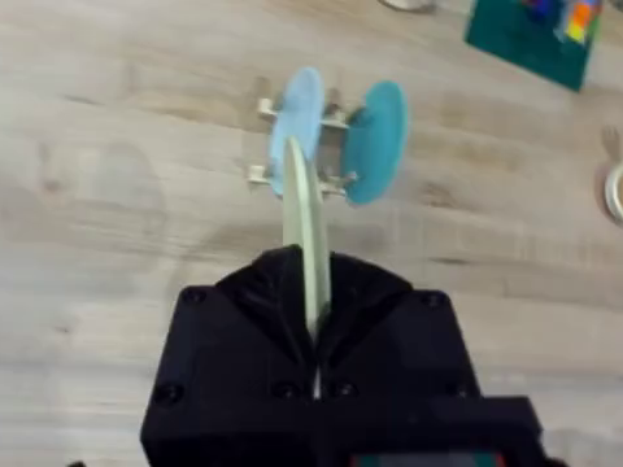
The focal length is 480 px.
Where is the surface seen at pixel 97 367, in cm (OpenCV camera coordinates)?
(-19.4, 12.2, 43.2)

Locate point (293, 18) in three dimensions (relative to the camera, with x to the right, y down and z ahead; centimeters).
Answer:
(-1.8, -22.4, 49.1)

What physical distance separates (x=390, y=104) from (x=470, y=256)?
0.678 feet

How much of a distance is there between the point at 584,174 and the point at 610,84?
121mm

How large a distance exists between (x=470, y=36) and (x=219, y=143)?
1.020 feet

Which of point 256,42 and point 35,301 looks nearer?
point 35,301

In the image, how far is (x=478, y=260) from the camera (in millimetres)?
526

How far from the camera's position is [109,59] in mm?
447

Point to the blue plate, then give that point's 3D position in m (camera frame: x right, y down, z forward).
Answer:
(293,123), at (-0.016, -0.098, 0.421)

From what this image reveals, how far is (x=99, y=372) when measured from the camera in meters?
0.432

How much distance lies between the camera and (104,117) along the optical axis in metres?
0.443

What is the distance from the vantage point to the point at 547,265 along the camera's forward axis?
1.792 feet

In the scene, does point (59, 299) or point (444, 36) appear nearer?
point (59, 299)

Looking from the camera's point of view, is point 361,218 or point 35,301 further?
point 361,218

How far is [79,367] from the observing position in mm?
429

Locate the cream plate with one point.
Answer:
[304, 240]

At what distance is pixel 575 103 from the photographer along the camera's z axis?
56.8 cm

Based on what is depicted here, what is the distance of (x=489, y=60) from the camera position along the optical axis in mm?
544

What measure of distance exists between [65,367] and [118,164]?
19.1cm
